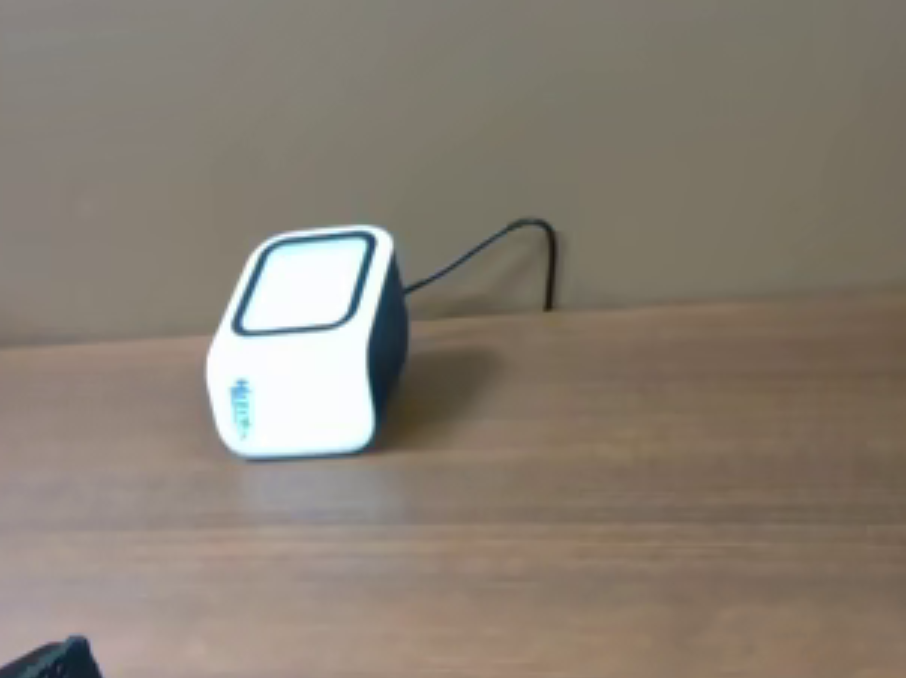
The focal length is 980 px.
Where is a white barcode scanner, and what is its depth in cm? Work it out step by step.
Location: (310, 343)
Edges: (214, 342), (406, 342)
Span in pixels = 406 − 214 = 192 px
True span ≈ 10.2 cm
Depth = focal length × true span ÷ span in pixels = 980 × 10.2 ÷ 192 = 52.1 cm
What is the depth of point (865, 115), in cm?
56.7
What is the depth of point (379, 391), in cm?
52.1
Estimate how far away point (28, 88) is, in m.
0.639
